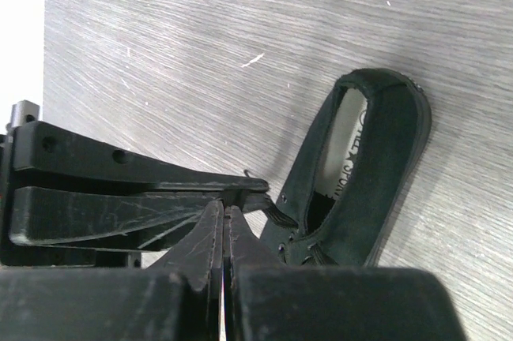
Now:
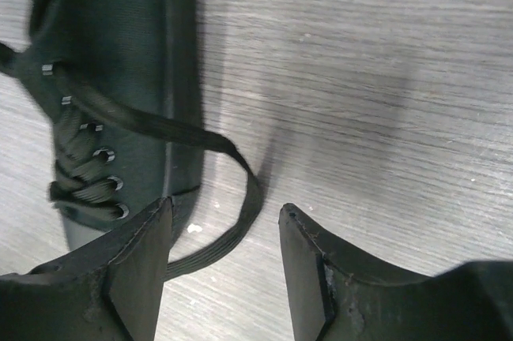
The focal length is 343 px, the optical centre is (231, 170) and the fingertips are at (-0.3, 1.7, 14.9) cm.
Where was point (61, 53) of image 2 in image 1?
[320, 239]
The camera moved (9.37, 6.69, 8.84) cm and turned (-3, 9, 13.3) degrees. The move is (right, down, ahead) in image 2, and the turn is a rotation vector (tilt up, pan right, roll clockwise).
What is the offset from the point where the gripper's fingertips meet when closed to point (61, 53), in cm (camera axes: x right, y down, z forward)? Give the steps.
Same point in image 1: (320, 239)
Lens distortion: small
Without the rotation = (320, 239) rotated by (3, -9, -13.3) degrees = (275, 204)
Parallax in x = 275 - 61 = 214 px
Pixels from centre = 275 - 231 = 44 px
Depth = (focal length · move right - pixels from centre · move ahead) / parallax = (343 · 9.37 - 44 · 8.84) / 214 = (3213.91 - 388.96) / 214 = 2824.95 / 214 = 13.2 cm
Right of the camera = (x - centre x) · depth / focal length = (61 - 231) · 13.2 / 343 = -6.5 cm
Down from the camera = (y - centre y) · depth / focal length = (53 - 170) · 13.2 / 343 = -4.5 cm
Offset = (right, down, depth) - fingertips = (-6.5, -4.5, 13.2) - (-0.3, 1.7, 14.9) = (-6.2, -6.2, -1.7) cm
Would the fingertips close on that exact spot? no
